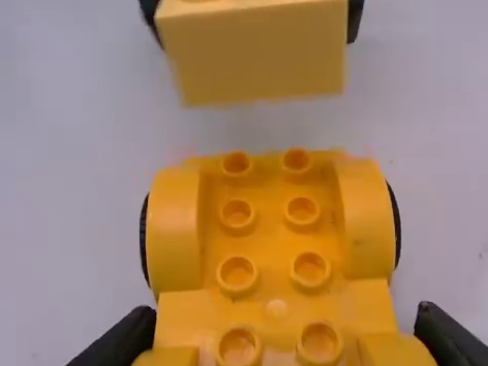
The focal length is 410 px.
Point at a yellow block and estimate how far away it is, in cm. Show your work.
Position in the image: (251, 13)
Edges: (155, 18), (345, 12)
Span in the image = sqrt((345 - 155)^2 + (18 - 12)^2) = 190 px
True span ≈ 3.1 cm
Distance = focal length * true span / span in the image = 410 * 3.1 / 190 = 6.7 cm
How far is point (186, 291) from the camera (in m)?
0.087
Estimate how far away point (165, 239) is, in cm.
8.7
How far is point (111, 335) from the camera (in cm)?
7.7
